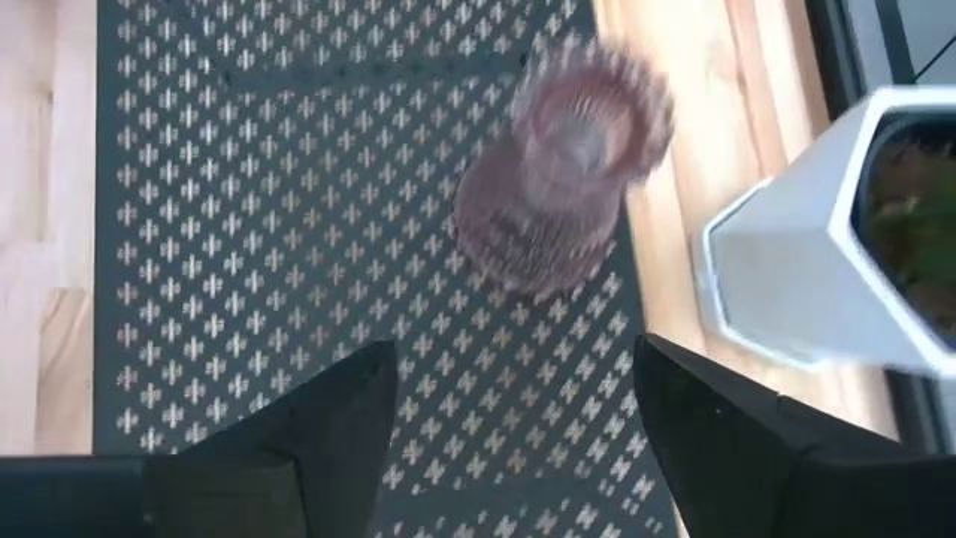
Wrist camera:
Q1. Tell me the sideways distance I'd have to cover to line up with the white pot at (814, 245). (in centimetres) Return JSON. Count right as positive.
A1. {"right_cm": 14.8}

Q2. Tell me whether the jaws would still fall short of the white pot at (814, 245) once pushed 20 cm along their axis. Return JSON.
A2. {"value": false}

